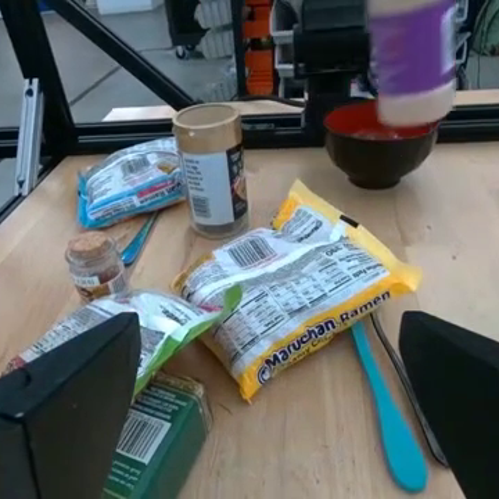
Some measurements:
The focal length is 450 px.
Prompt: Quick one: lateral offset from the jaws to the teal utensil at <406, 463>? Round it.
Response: 8 centimetres to the right, more or less.

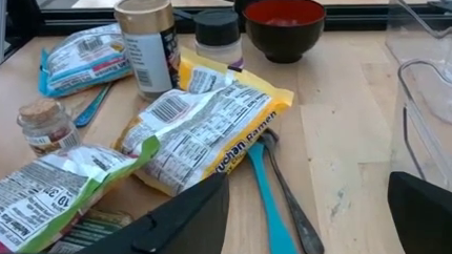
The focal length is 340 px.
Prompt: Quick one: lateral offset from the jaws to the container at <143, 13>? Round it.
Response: 14 centimetres to the left, more or less.

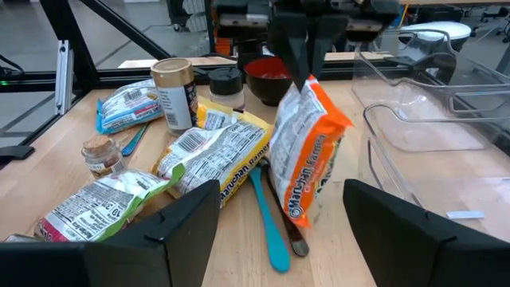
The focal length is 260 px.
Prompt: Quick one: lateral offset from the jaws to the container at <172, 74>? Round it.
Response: 13 centimetres to the left, more or less.

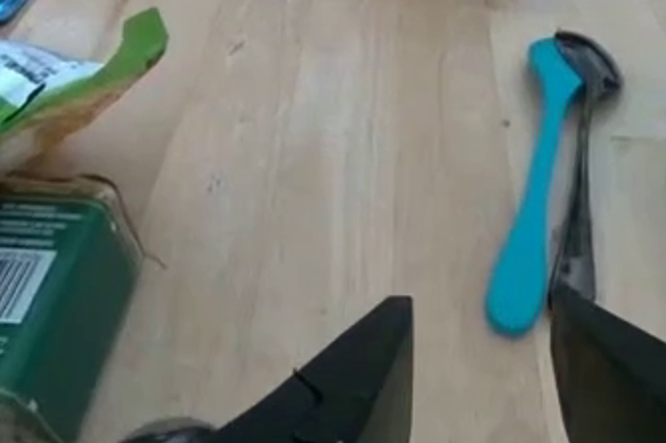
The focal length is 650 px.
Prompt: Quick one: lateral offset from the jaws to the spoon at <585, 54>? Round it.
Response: 7 centimetres to the right, more or less.

